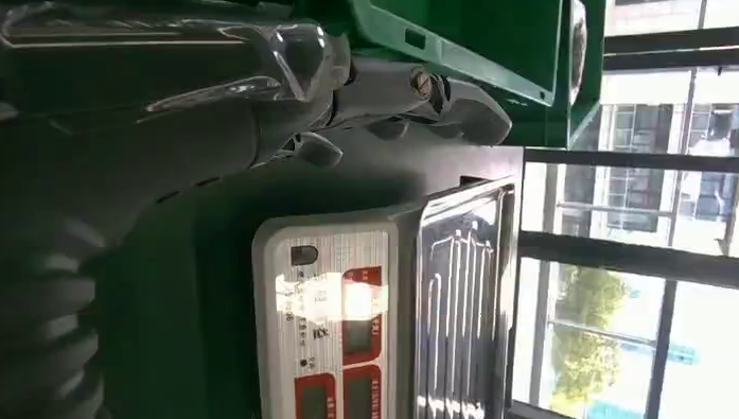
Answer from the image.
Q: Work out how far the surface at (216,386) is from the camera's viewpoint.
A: 29.0 cm, roughly.
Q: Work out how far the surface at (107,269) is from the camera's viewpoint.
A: 23.0 cm, roughly.
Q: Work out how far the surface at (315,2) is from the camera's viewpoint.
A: 19.4 cm, roughly.
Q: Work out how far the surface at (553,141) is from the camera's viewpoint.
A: 59.2 cm, roughly.
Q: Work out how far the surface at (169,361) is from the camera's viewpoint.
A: 26.3 cm, roughly.
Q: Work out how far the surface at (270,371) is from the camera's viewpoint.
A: 28.8 cm, roughly.
